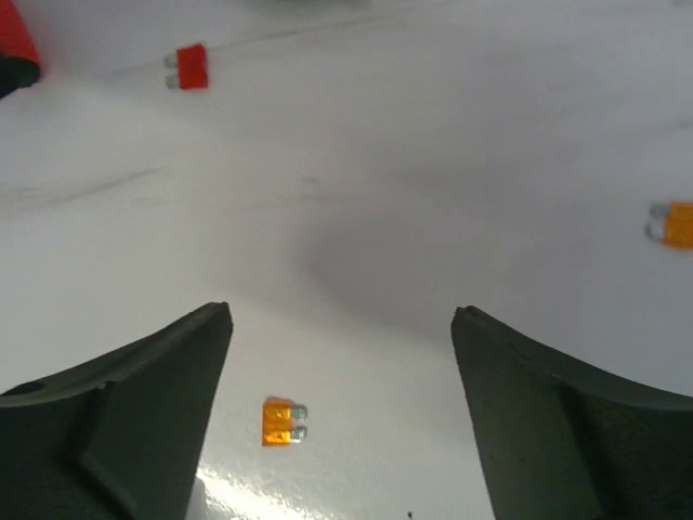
<question>What width must the gripper clear to close on the red fuse located at [188, 60]?</question>
<answer>16mm</answer>
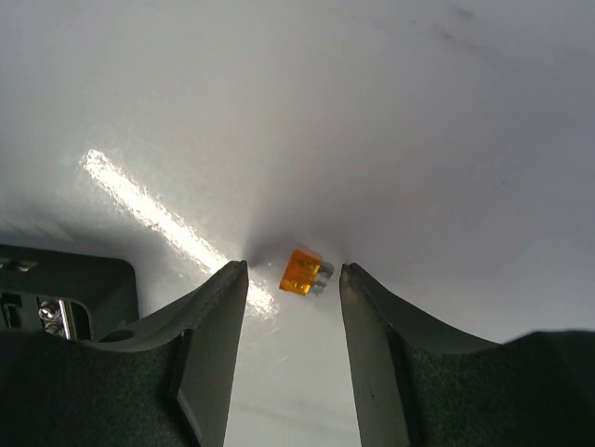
<question>What width must the gripper clear to close on the tiny orange plastic fuse located at [304, 264]?</question>
<answer>12mm</answer>
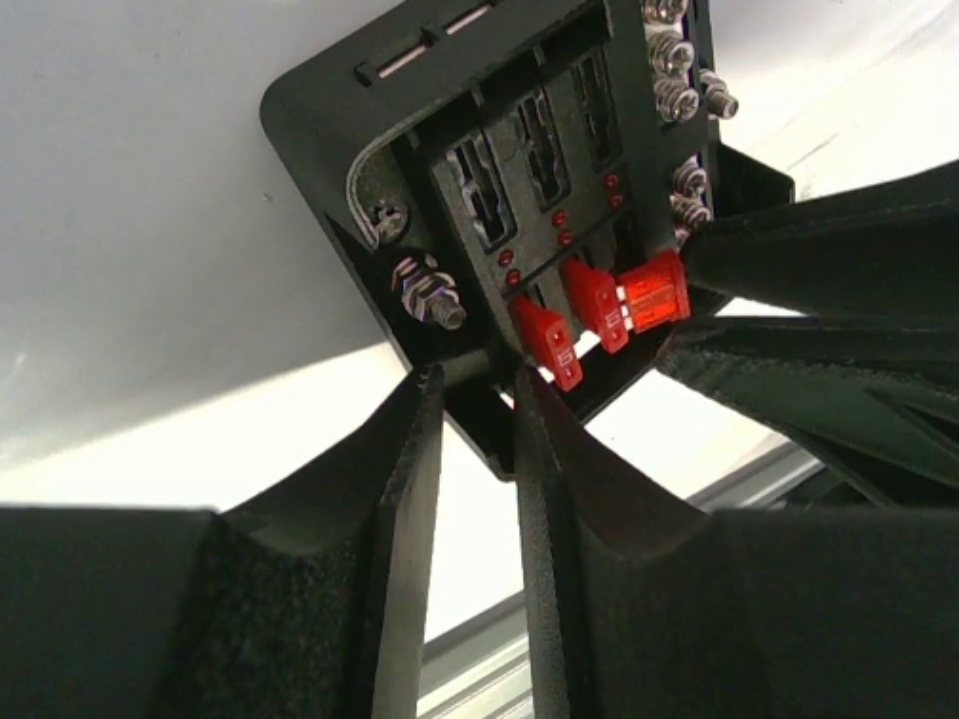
<question>What width must the gripper clear to close on the tiny red fuse located at [657, 299]?</question>
<answer>13mm</answer>
